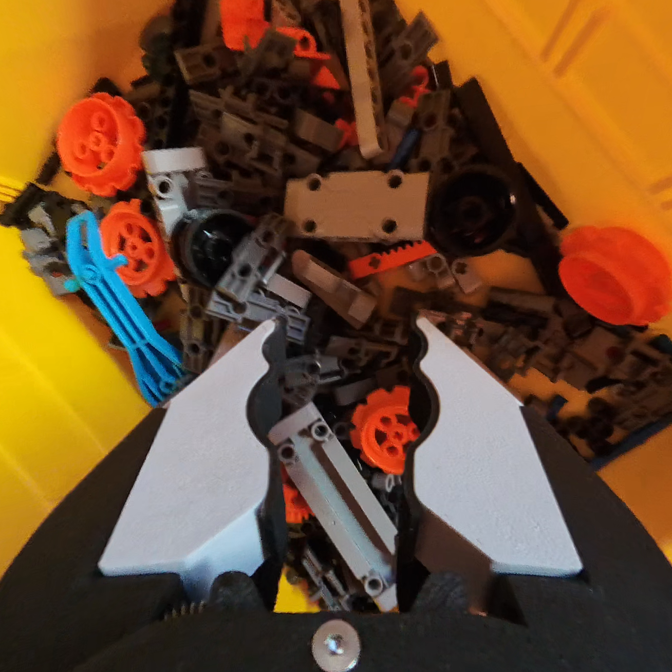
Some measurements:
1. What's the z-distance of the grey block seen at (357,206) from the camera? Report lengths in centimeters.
15.6 centimeters
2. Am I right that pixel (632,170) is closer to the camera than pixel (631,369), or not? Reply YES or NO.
YES
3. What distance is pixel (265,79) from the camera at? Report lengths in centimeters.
15.9 centimeters
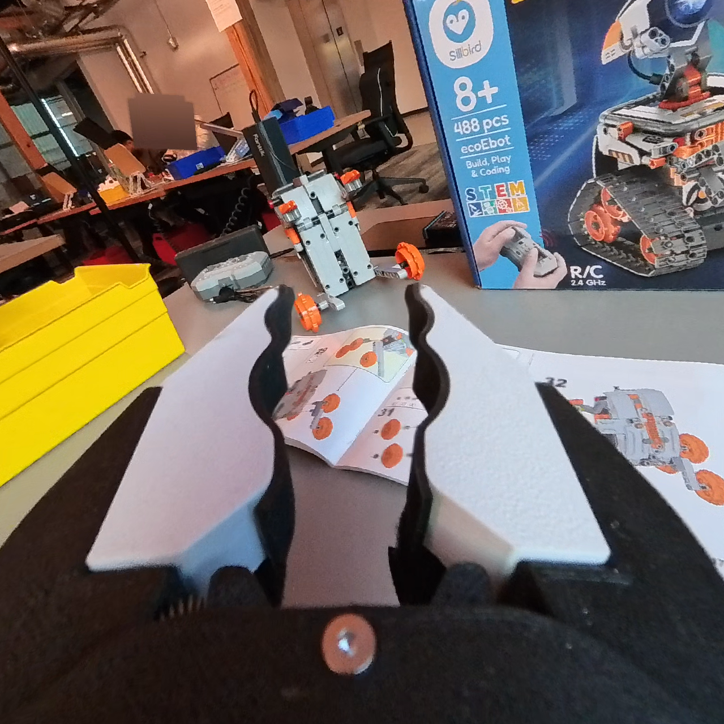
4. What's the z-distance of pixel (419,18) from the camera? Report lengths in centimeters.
28.1 centimeters
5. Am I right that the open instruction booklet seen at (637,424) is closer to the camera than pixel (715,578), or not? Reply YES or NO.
NO
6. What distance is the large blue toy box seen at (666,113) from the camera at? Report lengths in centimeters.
24.4 centimeters
